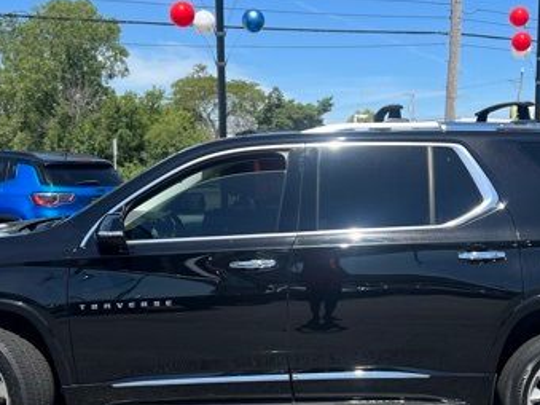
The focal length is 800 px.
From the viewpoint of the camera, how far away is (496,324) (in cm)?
404

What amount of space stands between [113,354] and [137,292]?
0.35 meters

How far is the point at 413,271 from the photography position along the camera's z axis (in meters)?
4.05

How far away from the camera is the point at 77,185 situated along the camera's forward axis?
11.4 metres

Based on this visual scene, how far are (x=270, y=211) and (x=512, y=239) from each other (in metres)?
1.26

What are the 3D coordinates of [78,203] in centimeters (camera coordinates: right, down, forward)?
(-264, 2, 1129)

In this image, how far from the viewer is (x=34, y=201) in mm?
11233

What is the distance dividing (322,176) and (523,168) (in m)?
1.07

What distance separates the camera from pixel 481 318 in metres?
4.04

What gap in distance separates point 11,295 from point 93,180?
750 centimetres

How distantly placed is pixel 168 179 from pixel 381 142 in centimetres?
116

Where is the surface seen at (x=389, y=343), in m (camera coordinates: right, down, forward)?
(0.61, 0.72, 4.08)

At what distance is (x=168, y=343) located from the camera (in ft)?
13.6

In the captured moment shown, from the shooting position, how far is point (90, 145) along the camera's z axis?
39053 millimetres

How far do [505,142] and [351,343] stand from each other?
1366 mm

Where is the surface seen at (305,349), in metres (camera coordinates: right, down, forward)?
(0.18, 0.76, 4.10)

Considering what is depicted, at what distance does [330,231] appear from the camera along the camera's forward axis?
4.14 m

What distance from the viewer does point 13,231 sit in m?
4.61
